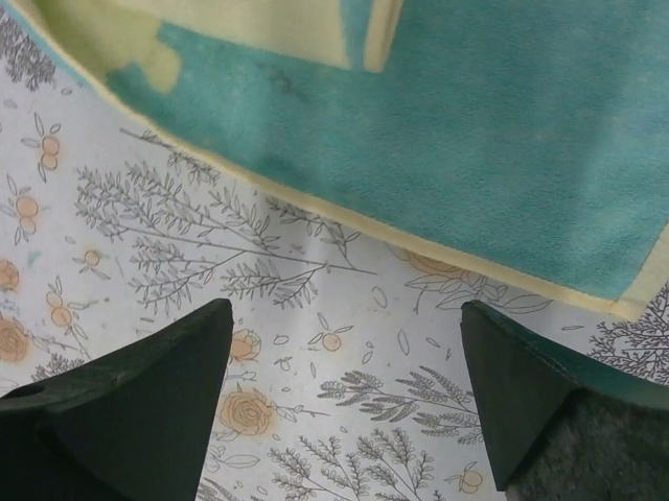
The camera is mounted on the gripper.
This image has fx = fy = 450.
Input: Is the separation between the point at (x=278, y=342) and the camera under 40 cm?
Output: Yes.
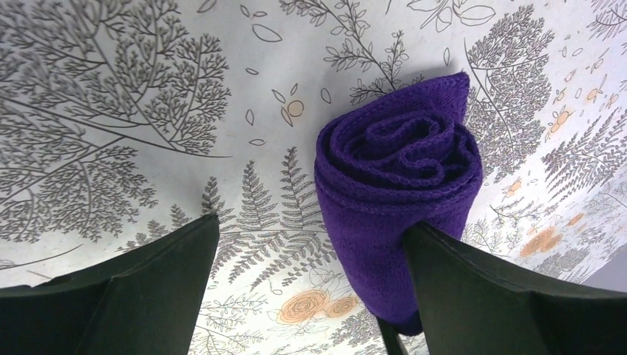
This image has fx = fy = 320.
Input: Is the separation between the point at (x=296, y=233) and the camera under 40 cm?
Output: Yes.
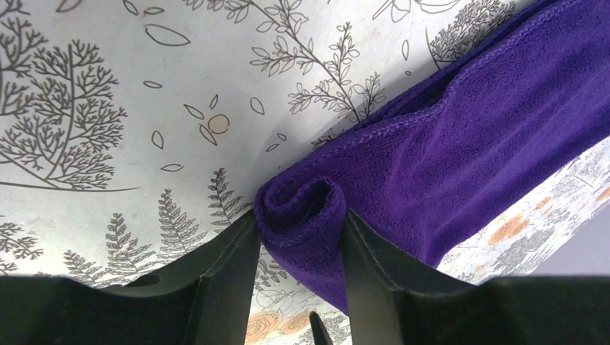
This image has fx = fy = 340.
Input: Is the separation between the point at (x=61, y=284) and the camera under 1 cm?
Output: No.
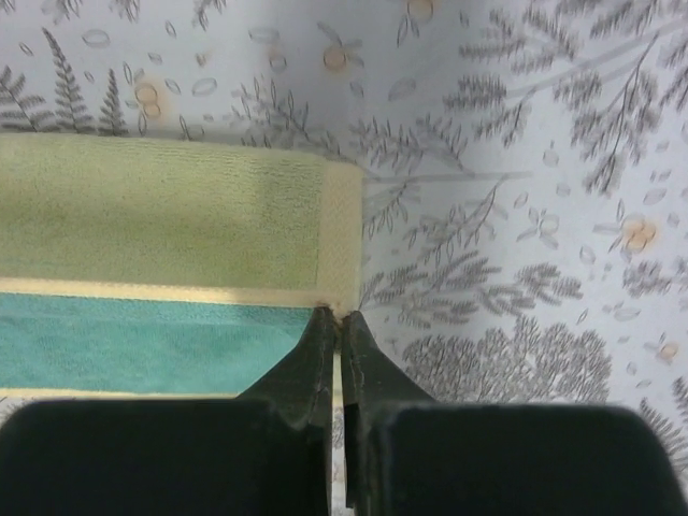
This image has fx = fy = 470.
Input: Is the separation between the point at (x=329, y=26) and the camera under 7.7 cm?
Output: No.
